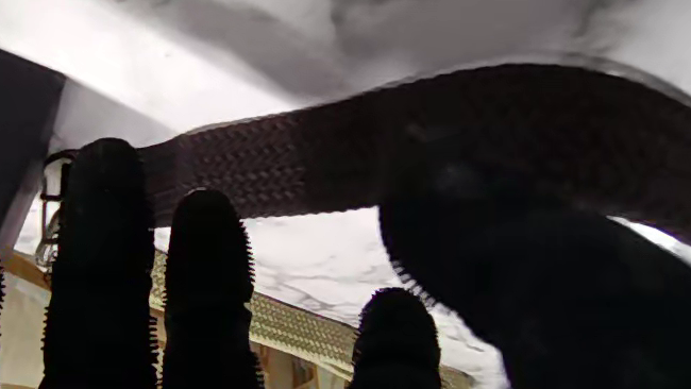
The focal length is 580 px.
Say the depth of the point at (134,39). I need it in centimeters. 15.9
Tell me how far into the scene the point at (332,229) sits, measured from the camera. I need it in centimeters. 27.3
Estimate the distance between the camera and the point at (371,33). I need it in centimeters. 14.4
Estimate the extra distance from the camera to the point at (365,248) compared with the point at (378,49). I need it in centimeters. 14.0
